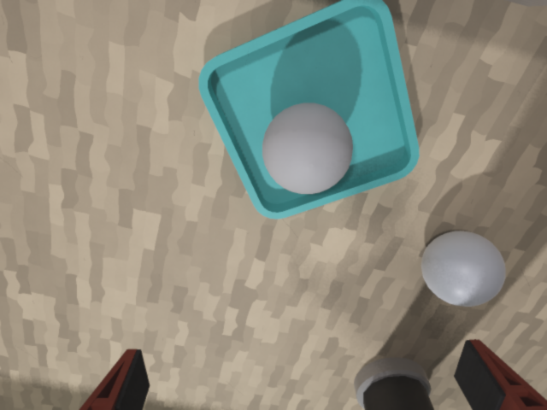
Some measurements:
Q: Please report the up or down distance, in the wrist camera image, between the gripper's pointing line and the tray located at (321, 73). (in inches) Round it.
A: up by 2 inches
Q: In this picture, the ball located at (463, 268) is left of the gripper or right?
A: right
Q: How far in front of the end effector tip, along its axis, is the ball located at (463, 268)? (in inches) Round it.
A: 6 inches
Q: gripper-frame offset to the ball located at (307, 148)? (in inches) Round it.
A: right by 1 inch; up by 1 inch; forward by 6 inches
